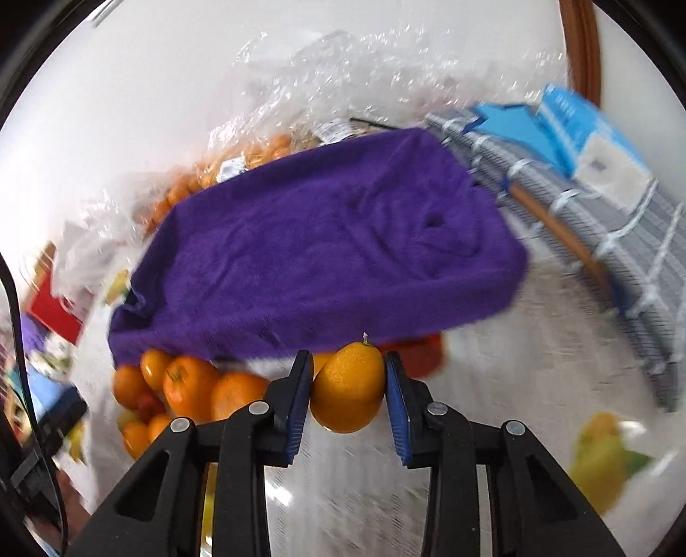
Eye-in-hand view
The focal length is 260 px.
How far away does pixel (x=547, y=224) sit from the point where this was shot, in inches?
roughly 5.7 in
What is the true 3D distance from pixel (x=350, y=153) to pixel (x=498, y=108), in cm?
roughly 18.7 cm
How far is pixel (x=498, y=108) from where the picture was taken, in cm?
roughly 21.2 cm
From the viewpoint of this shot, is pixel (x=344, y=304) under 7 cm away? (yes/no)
no
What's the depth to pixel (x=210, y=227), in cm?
roughly 27.7 cm
